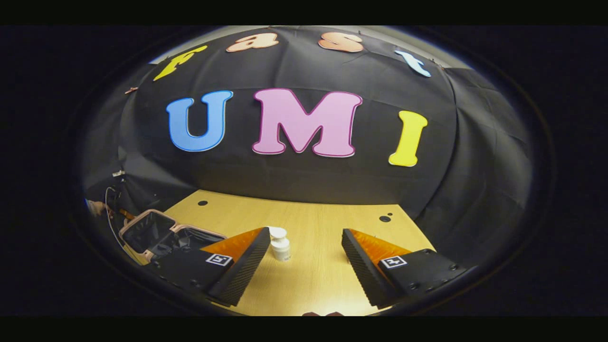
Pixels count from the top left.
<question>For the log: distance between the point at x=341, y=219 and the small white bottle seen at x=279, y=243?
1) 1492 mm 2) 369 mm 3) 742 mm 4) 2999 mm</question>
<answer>2) 369 mm</answer>
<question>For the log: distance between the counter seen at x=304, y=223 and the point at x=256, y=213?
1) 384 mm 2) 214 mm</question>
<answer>2) 214 mm</answer>
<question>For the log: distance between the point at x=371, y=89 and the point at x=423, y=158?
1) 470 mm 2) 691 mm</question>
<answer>1) 470 mm</answer>
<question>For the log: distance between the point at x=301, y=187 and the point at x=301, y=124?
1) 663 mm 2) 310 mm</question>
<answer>2) 310 mm</answer>
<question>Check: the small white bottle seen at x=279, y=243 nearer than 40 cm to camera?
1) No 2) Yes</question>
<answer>2) Yes</answer>
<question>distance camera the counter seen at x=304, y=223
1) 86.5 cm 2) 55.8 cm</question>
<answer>2) 55.8 cm</answer>
